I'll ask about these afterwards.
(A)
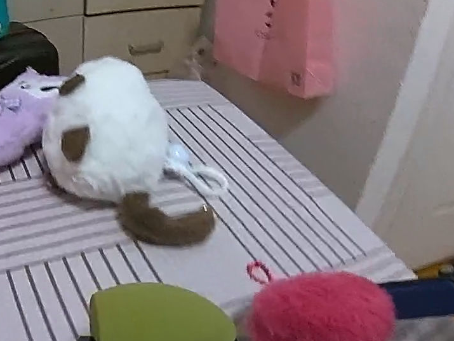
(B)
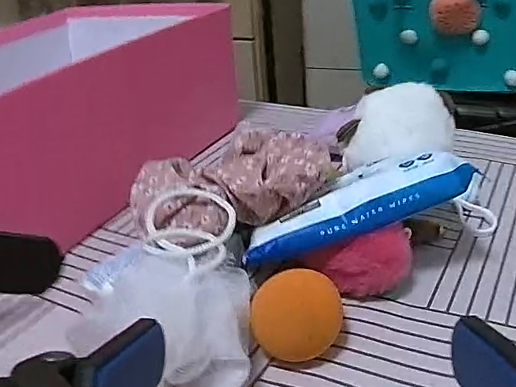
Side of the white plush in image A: left.
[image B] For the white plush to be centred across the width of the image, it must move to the left.
